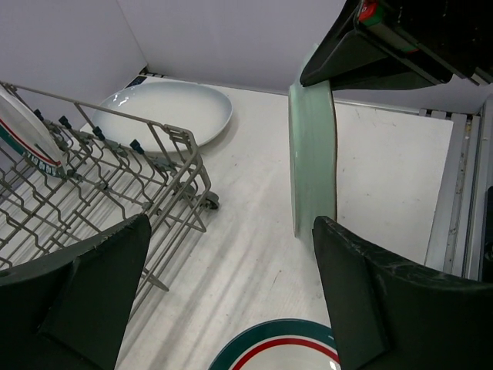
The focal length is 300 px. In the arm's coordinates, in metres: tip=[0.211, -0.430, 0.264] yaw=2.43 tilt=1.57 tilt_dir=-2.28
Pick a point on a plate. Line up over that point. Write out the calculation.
Plate: at (283, 343)
Going straight down, the gripper lands at: (275, 337)
Offset right in the image ≈ 0.007 m
Offset up in the image ≈ -0.006 m
Image right, in the arm's axes = (cos(yaw), sin(yaw)) = (cos(2.43), sin(2.43)) = (-0.757, 0.653)
Image up, in the arm's axes = (-sin(yaw), cos(yaw)) = (-0.653, -0.757)
Move = offset right × image right + offset up × image up = 0.007 × (-0.757, 0.653) + (-0.006) × (-0.653, -0.757) = (-0.001, 0.009) m
New position = tip + move = (0.211, -0.430) + (-0.001, 0.009) = (0.210, -0.421) m
Distance to move = √((-0.001)² + 0.009²) = 0.009 m
Lined up before moving (within 0.02 m)? 0.009 < 0.02, so yes
